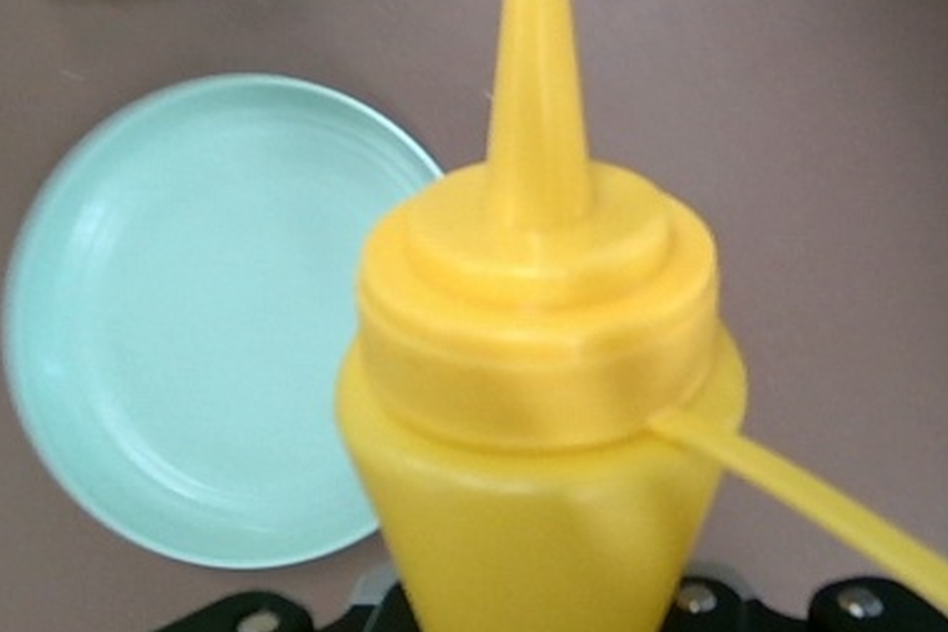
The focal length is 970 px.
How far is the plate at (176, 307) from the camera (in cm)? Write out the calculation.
Real size ≈ 19.6 cm
Edge pixels: (164, 552), (249, 75)
Size in the image = √((249 - 164)² + (552 - 75)²) = 485 px
Depth = focal length × real size / size in the image = 970 × 19.6 / 485 = 39.2 cm
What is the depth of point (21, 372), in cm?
39.5
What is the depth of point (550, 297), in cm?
9.1
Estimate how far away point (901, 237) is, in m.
0.419
